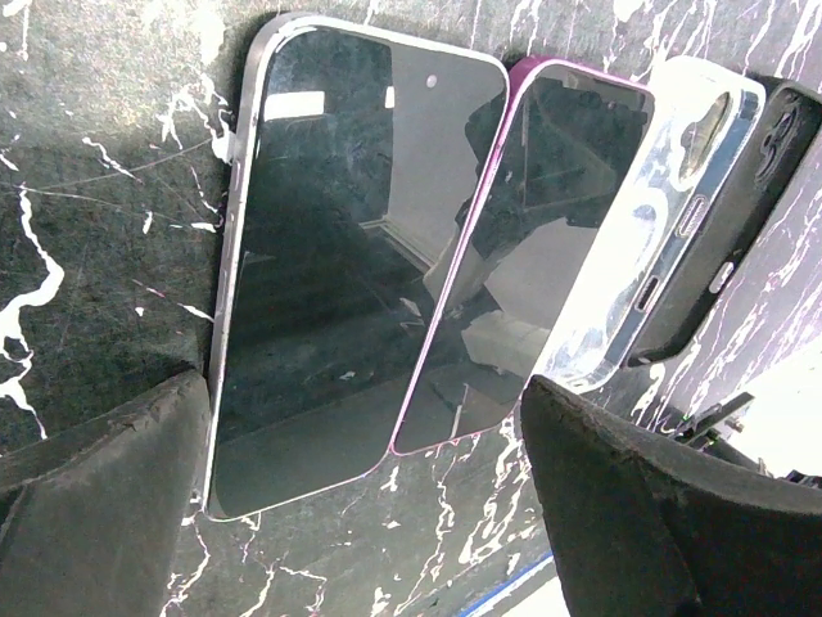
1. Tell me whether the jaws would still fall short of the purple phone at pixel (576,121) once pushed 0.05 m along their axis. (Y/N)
Y.
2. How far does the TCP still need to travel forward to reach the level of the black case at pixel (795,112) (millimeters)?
165 mm in the pointing direction.
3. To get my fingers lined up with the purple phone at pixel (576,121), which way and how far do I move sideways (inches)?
For the purple phone at pixel (576,121): 2.5 in to the right.
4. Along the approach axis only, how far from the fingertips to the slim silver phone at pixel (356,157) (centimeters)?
I'd say 3.1 cm.
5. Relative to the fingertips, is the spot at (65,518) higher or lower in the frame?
The spot at (65,518) is lower in the frame.
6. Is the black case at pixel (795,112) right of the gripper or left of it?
Right, that's it.
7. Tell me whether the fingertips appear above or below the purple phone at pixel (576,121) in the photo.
In the photo, the fingertips are below the purple phone at pixel (576,121).
